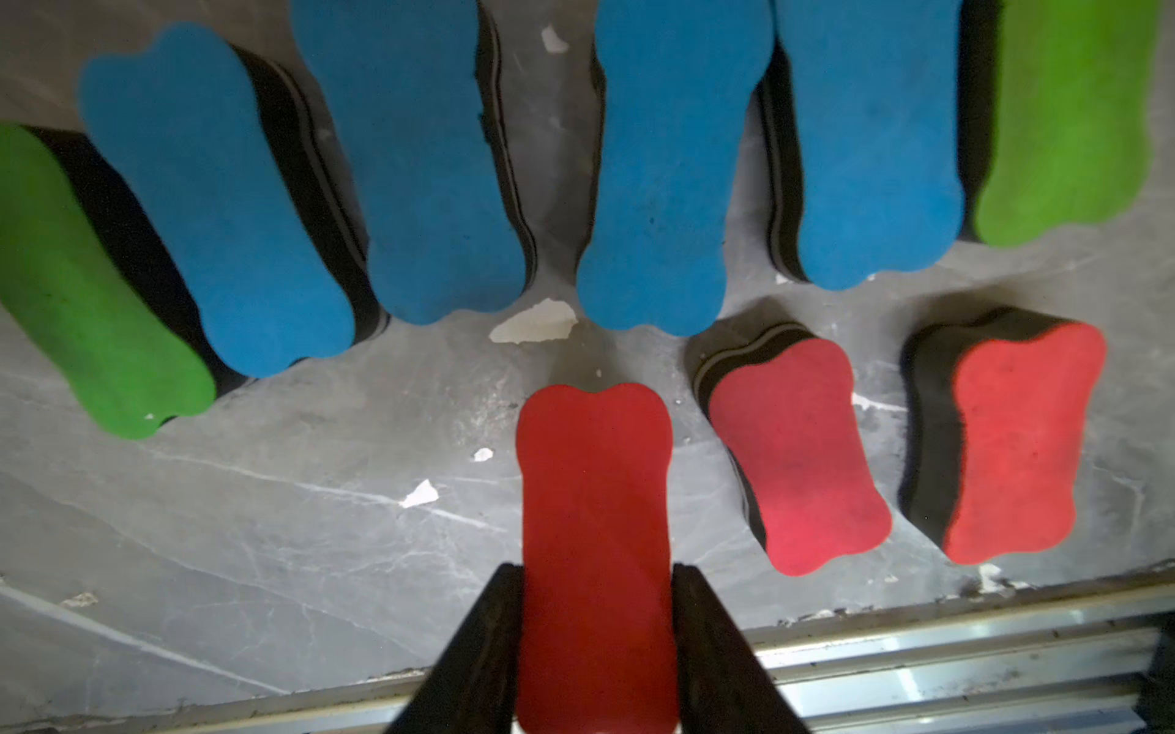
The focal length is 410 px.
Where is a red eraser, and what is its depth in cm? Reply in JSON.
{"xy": [597, 656], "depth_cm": 8.0}
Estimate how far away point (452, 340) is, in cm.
12.4
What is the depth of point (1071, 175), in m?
0.09
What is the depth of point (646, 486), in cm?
9.3
